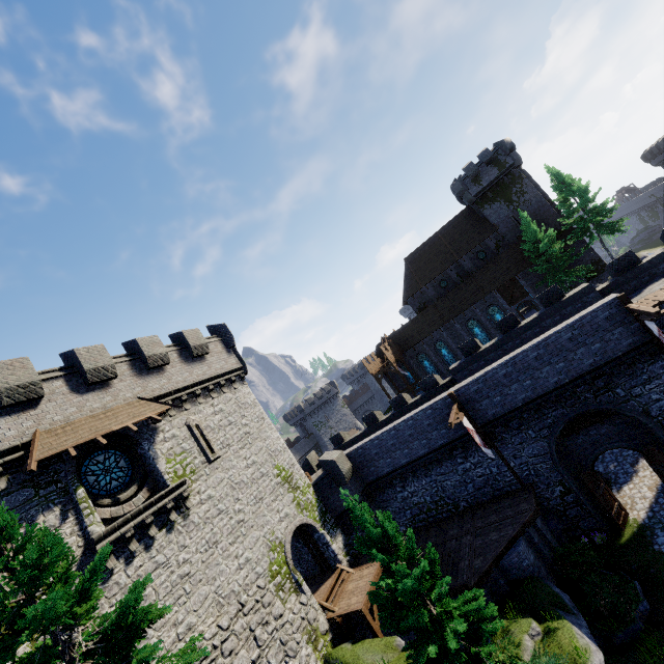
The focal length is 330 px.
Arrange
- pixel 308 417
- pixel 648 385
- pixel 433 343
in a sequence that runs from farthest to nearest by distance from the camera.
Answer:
pixel 308 417 > pixel 433 343 > pixel 648 385

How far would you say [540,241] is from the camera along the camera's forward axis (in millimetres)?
36750

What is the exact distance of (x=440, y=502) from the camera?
888 inches

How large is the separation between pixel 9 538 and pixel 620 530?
26585 millimetres

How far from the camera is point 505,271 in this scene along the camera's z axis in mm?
40812

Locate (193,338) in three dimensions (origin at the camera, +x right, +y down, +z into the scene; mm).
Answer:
(-8728, 425, 20922)

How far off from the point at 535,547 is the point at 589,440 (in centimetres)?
687

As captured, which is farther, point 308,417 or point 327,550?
point 308,417

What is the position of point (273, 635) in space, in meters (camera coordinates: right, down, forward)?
(-2.58, 13.38, 14.63)

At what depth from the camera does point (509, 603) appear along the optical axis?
1399cm

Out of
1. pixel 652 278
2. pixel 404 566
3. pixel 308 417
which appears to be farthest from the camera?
pixel 308 417

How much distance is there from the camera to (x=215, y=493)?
17031mm

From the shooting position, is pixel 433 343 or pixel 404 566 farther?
pixel 433 343

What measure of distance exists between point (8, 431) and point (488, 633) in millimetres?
18526

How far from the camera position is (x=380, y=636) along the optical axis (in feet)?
51.9

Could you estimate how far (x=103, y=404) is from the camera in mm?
15266

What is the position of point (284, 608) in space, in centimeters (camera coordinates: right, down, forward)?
(-228, 1332, 1600)

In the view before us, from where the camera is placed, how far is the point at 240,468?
1894cm

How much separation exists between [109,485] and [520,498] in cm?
2150

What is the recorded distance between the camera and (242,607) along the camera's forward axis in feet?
48.3

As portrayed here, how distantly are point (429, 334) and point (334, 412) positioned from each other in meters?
37.3

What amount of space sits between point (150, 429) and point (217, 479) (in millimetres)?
4314

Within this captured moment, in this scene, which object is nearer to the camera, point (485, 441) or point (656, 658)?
point (656, 658)
